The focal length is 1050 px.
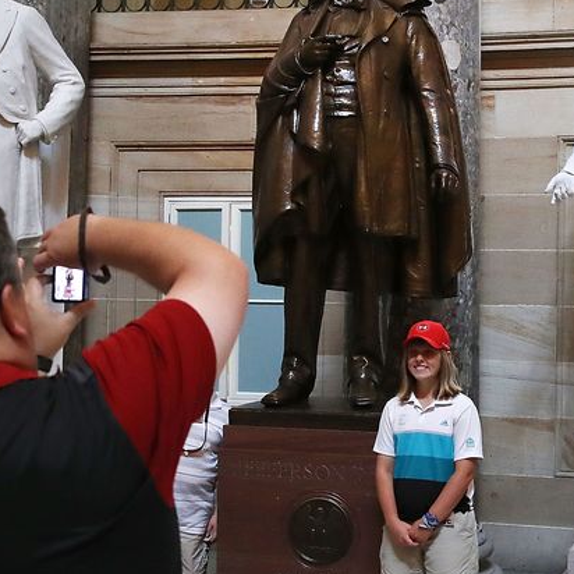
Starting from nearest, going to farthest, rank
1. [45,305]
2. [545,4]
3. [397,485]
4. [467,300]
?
1. [45,305]
2. [397,485]
3. [467,300]
4. [545,4]

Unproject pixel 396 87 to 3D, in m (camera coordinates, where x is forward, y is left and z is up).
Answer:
(4.48, -0.47, 0.85)

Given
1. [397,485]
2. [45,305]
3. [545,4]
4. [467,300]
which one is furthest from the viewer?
[545,4]

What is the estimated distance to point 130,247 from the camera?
1330 mm

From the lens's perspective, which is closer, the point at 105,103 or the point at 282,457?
the point at 282,457

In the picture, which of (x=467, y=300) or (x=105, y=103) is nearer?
(x=467, y=300)

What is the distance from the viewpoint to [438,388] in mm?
3988

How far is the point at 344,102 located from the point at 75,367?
11.2ft

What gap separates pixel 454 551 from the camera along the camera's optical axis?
380cm

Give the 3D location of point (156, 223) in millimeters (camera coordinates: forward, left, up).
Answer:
(1377, 169, 82)

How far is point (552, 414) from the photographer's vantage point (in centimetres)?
695

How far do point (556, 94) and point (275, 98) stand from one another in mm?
3267

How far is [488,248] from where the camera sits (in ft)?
23.5

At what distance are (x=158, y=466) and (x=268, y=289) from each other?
6.66 meters

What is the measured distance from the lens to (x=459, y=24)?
19.7 ft

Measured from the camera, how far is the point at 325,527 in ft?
13.7

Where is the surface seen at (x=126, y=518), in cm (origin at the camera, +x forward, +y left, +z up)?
(113, 17, -25)

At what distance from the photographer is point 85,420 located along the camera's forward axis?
112 cm

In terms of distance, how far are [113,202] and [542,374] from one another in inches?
134

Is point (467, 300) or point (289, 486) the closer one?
point (289, 486)

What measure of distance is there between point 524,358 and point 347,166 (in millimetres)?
3093

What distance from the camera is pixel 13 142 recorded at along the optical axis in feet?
18.5

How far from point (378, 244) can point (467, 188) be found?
0.45 metres
